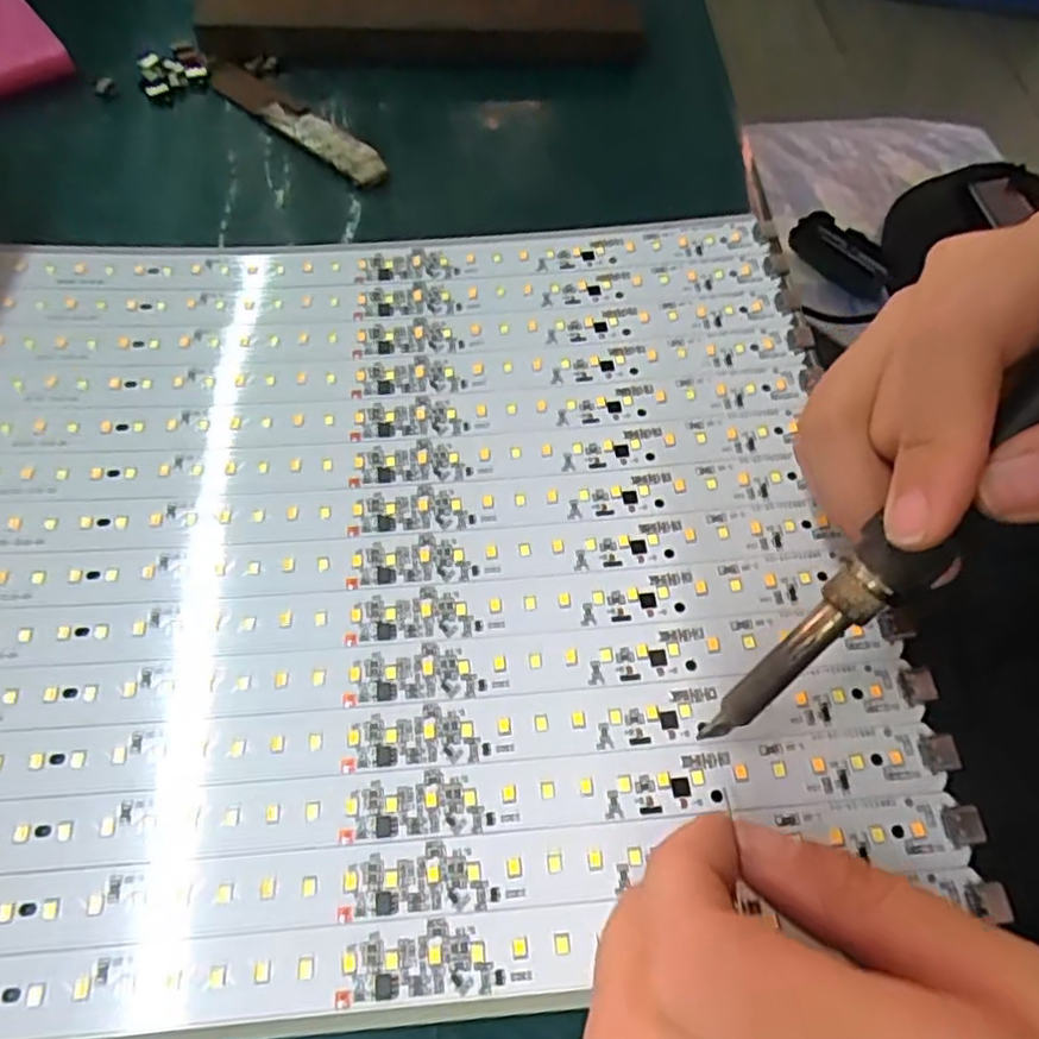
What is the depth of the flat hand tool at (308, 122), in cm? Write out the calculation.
Edge pixels: (211, 65), (384, 179)
True size parallel to the image plane ≈ 8.8 cm
Apparent size = √((384 - 211)² + (179 - 65)²) = 207 px
Focal length ≈ 740 px
Distance from the camera = focal length × true size / apparent size = 740 × 8.8 / 207 = 31.5 cm
